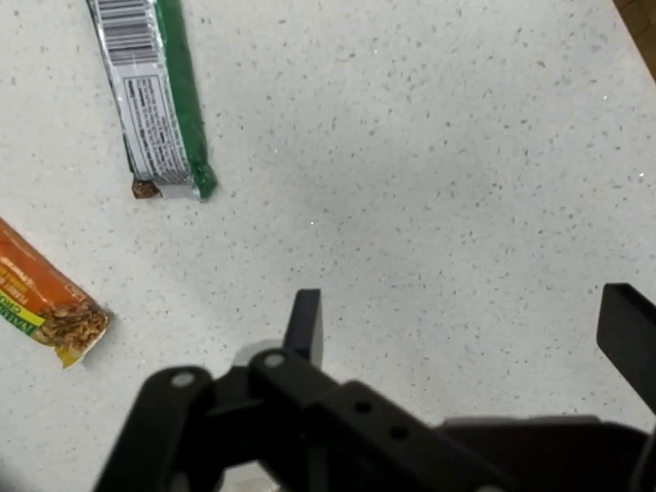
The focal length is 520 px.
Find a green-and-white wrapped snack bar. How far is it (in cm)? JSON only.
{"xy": [155, 100], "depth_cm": 27.6}
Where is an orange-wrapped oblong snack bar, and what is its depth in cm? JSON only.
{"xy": [18, 280], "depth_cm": 33.9}
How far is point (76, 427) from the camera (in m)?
0.425
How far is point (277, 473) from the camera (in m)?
0.113
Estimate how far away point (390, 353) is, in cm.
35.1
